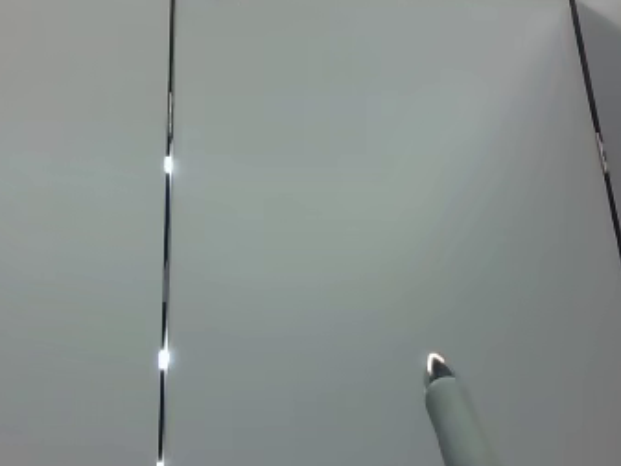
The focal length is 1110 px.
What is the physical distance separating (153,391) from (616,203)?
46.1 cm

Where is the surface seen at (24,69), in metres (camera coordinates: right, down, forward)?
(-0.248, -0.142, 0.964)

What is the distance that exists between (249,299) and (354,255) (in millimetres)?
103

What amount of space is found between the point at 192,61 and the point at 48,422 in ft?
1.183

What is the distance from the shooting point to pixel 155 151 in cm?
95.9

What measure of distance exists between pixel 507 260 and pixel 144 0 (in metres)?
0.406

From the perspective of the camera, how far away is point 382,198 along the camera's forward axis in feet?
3.247

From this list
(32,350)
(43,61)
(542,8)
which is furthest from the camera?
(542,8)

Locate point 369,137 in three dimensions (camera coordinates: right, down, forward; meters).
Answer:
(0.054, -0.087, 1.016)

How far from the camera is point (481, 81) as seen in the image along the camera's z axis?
1073 millimetres

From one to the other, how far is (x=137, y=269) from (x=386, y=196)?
234 mm

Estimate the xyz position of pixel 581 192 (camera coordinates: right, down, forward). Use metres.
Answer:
(0.249, -0.037, 1.038)

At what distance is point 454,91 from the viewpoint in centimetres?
106.1

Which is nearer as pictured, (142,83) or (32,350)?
(32,350)

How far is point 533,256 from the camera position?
0.993m

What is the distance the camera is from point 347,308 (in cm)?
93.1

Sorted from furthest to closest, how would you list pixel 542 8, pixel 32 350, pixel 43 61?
pixel 542 8
pixel 43 61
pixel 32 350

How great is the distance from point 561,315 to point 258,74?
0.344m

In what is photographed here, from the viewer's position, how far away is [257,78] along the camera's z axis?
101.8 cm

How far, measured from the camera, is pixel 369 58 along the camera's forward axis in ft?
3.464

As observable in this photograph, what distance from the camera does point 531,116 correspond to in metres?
1.066

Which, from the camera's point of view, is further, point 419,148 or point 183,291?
point 419,148
